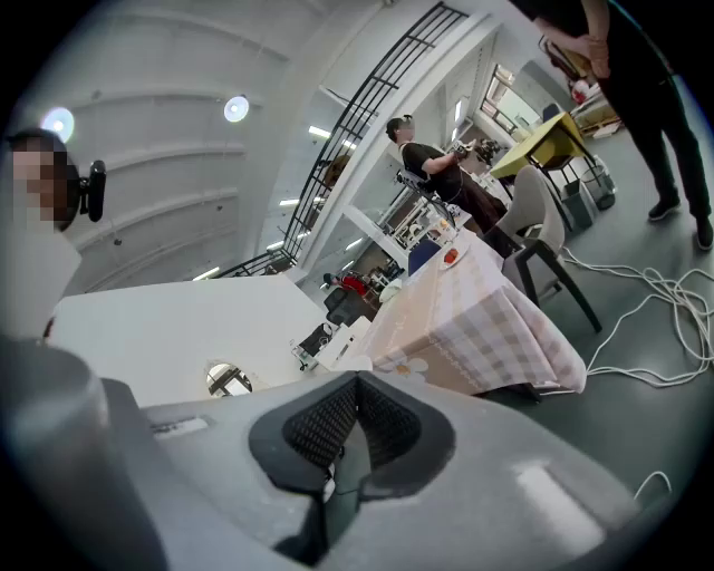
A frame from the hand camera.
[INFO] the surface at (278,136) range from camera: 10 ft
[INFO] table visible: yes
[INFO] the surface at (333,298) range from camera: 7 ft
